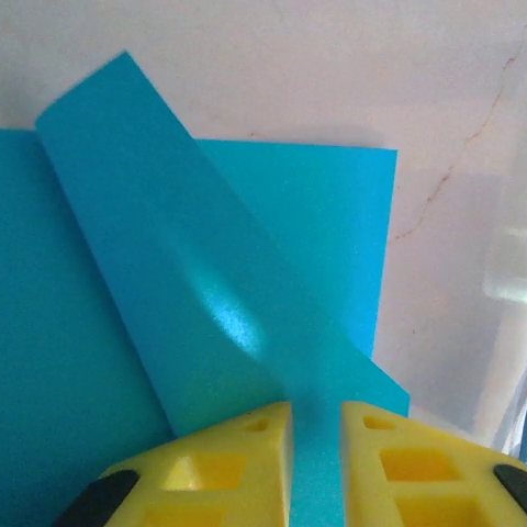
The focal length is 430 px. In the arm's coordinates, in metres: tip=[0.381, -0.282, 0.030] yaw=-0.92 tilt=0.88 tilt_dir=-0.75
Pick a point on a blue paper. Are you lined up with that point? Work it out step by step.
Blue paper: pixel (211, 301)
Going straight down, the gripper lands at: (304, 417)
Offset right in the picture ≈ -0.019 m
Offset up in the picture ≈ 0.033 m
Picture right, in the arm's axes = (cos(yaw), sin(yaw)) = (cos(-0.92), sin(-0.92)) = (0.606, -0.796)
Picture up, in the arm's axes = (-sin(yaw), cos(yaw)) = (0.796, 0.606)
Move = offset right × picture right + offset up × picture up = -0.019 × (0.606, -0.796) + 0.033 × (0.796, 0.606) = (0.015, 0.035) m
Target = tip + move = (0.381, -0.282) + (0.015, 0.035) = (0.396, -0.247) m
Distance to move = √(0.015² + 0.035²) = 0.038 m
Lined up (within 0.02 m)? 0.038 ≥ 0.02, so no
